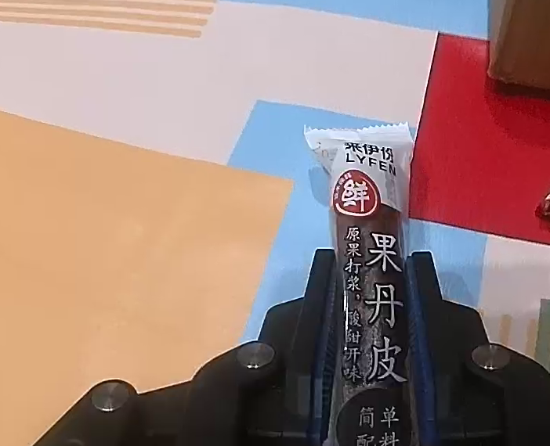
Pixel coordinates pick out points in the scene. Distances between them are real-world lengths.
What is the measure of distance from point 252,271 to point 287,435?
8.1cm

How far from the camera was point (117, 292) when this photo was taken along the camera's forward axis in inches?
6.10

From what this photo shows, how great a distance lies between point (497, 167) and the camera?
150mm

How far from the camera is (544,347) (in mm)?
122

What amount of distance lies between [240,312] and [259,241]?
0.024 meters

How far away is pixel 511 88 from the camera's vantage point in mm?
163

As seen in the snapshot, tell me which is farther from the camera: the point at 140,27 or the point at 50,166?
the point at 140,27

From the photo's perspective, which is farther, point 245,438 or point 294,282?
point 294,282

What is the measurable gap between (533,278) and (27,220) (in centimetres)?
18.2

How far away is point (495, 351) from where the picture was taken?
0.255ft

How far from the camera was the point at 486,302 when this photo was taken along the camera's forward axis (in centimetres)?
13.2

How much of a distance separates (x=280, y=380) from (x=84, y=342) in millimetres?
94

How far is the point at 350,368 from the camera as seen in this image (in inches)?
4.19

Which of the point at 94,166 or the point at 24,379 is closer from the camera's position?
the point at 24,379

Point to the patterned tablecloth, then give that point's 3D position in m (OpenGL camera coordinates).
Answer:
[63, 174], at (-0.085, 0.016, -0.180)

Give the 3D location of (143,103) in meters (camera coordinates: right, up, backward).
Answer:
(-0.055, 0.047, -0.189)

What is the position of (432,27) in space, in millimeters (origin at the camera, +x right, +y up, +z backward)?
(65, 82, -182)

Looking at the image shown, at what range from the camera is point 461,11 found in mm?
185
